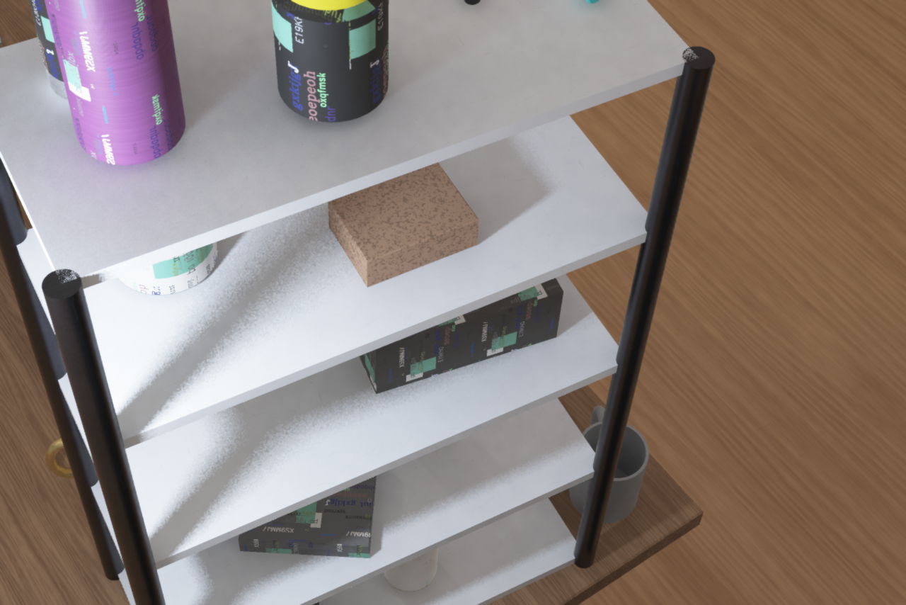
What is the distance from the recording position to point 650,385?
2.58m

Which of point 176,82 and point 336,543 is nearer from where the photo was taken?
point 176,82

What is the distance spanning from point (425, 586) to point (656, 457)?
1.15 metres

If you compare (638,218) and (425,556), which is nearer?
(638,218)

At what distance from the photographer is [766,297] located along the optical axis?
271.5cm

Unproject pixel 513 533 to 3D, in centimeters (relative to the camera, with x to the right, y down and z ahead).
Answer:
(6.1, 23.1, 144.4)

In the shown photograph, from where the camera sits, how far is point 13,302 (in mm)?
1612

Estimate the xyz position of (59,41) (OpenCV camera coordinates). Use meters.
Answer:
(-0.211, -0.140, 0.771)

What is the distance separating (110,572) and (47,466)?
0.409 feet

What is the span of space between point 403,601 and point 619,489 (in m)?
0.24

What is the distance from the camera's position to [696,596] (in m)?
2.33

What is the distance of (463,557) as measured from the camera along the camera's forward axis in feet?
4.67

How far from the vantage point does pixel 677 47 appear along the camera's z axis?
0.92 metres

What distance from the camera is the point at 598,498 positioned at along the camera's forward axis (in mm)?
1327

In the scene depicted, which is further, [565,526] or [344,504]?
[565,526]

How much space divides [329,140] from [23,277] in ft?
1.01

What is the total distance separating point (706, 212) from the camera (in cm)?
284.4
